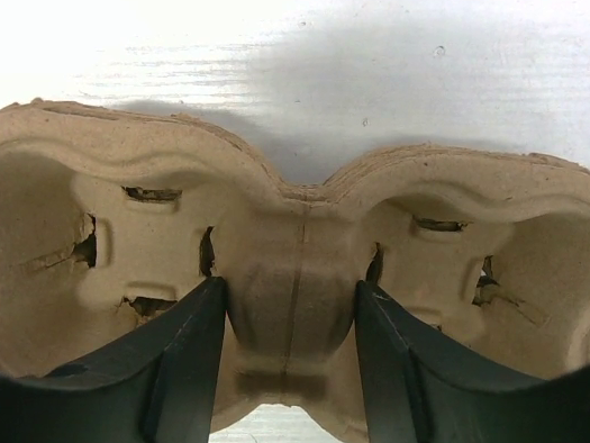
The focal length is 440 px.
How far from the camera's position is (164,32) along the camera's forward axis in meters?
0.170

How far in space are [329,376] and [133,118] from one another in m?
0.098

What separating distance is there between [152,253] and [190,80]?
2.73 inches

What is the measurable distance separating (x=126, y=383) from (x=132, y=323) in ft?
0.394

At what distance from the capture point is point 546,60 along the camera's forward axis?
0.577ft

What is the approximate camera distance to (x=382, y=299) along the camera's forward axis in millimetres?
120

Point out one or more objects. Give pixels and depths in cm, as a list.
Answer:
- pulp cup carrier (289, 246): 12.7 cm

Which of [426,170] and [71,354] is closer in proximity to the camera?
[426,170]

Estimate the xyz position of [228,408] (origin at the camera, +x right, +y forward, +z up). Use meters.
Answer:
(-0.021, 0.139, -0.060)

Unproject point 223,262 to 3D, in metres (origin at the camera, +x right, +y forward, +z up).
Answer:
(-0.024, 0.147, -0.014)

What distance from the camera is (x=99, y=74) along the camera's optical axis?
174mm

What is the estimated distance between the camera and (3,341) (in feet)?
0.470

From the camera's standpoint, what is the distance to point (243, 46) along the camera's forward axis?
0.172 metres

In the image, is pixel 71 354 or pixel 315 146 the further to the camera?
pixel 315 146

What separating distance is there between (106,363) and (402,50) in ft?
0.504

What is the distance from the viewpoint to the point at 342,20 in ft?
0.560

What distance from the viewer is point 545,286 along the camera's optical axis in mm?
149

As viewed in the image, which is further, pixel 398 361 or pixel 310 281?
pixel 310 281
